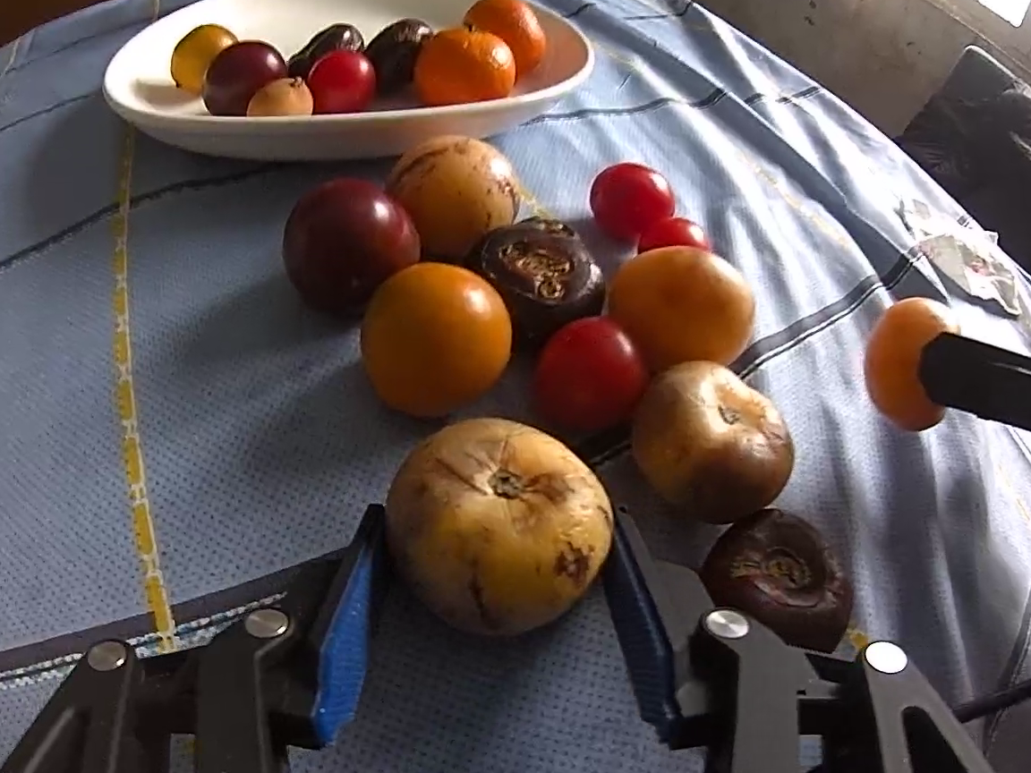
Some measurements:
How wide must the gripper open to fit around the yellow-brown speckled fruit at <499, 525>?
Answer:
approximately 4 cm
Which is farther away in this picture, the crumpled wrapper at <960, 261> or the dark wrinkled fruit at <777, 579>?
Answer:
the crumpled wrapper
What distance separates the dark wrinkled fruit at <777, 579> from the crumpled wrapper at <960, 261>?
Answer:
approximately 28 cm
